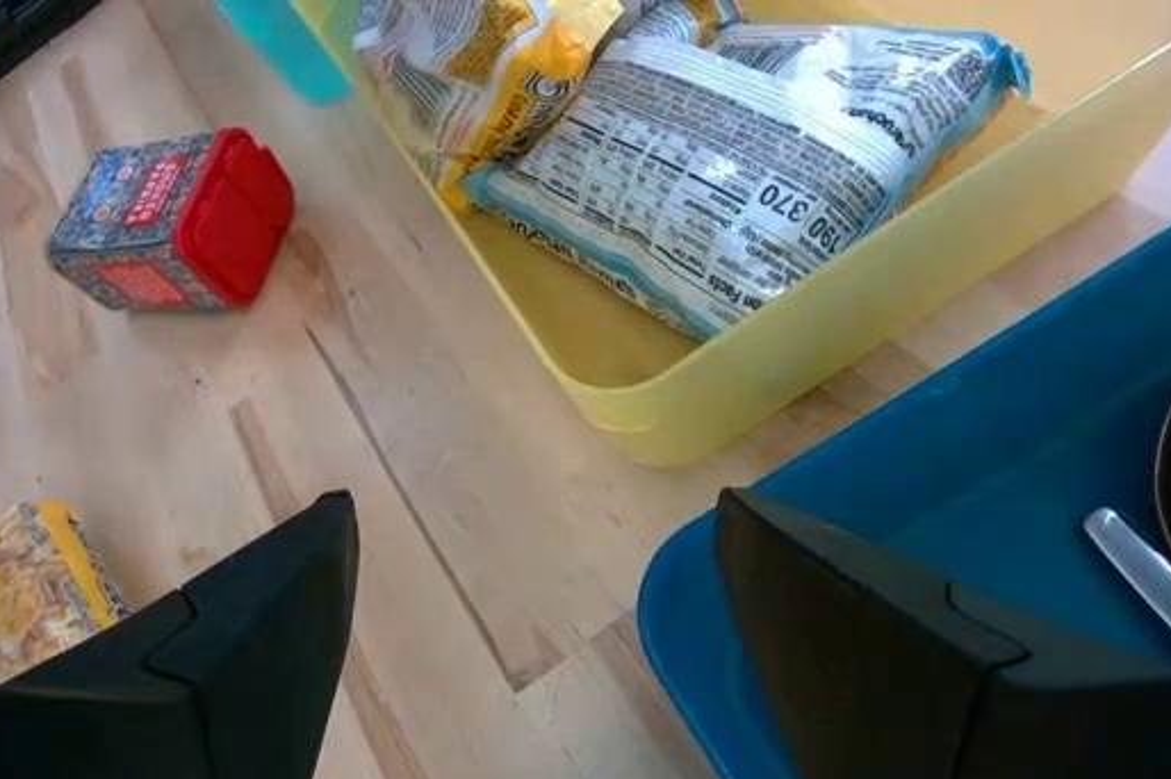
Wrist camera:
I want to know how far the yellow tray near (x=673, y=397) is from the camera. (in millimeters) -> approx. 166 mm
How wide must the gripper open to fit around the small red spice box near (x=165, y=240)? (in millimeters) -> approx. 96 mm
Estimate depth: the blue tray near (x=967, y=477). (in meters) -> approx. 0.177 m
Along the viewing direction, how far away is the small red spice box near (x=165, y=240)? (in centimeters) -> approx. 28.1 cm
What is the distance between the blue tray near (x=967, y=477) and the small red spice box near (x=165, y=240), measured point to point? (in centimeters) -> approx. 27.2 cm
